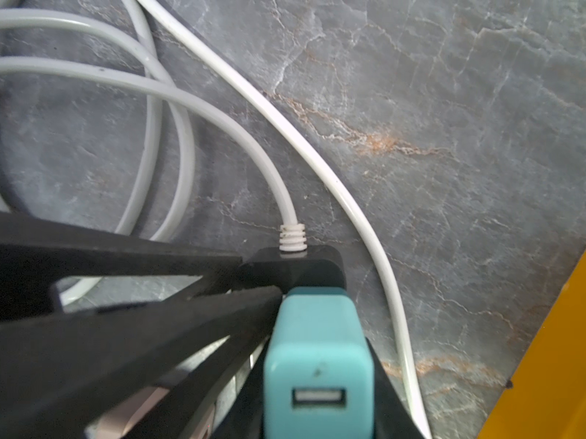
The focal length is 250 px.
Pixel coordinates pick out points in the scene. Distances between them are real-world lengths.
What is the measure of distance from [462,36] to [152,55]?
16.0 cm

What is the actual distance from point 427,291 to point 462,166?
0.064 metres

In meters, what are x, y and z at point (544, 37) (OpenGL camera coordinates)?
(0.130, 0.088, -0.113)

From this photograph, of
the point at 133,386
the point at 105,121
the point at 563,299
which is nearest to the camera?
the point at 133,386

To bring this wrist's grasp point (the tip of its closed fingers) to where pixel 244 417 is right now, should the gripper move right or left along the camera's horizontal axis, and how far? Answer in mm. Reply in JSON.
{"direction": "left", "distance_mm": 20}

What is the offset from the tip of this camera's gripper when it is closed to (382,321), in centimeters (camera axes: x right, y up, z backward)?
(4.0, -0.3, -3.4)

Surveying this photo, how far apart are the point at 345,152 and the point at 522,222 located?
0.097 m

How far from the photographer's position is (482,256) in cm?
12.1

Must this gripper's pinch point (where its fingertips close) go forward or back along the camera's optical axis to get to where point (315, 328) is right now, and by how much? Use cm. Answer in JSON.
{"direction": "back", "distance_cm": 2.9}

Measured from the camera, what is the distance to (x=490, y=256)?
4.74 inches

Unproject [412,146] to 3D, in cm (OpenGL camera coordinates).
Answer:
(6.3, 3.6, -12.4)

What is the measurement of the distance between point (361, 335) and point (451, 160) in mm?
104

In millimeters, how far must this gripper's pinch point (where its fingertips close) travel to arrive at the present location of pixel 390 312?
51

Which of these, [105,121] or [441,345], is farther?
[105,121]

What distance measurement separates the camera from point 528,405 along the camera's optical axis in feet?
0.354

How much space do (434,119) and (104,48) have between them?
7.30 inches

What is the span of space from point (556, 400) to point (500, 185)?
9.2 centimetres

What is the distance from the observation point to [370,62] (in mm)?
126

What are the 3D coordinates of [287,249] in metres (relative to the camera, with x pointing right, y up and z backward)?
(-0.002, -0.013, -0.118)

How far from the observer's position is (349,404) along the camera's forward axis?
57 mm

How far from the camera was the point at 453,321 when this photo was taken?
12.4cm

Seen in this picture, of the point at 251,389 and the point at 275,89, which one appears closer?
the point at 251,389

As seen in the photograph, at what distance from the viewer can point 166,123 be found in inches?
5.60

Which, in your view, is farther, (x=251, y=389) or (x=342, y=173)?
(x=342, y=173)

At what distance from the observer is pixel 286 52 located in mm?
132

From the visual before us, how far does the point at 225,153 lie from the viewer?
0.453 ft

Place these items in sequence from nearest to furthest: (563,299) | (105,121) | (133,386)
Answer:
(133,386), (563,299), (105,121)
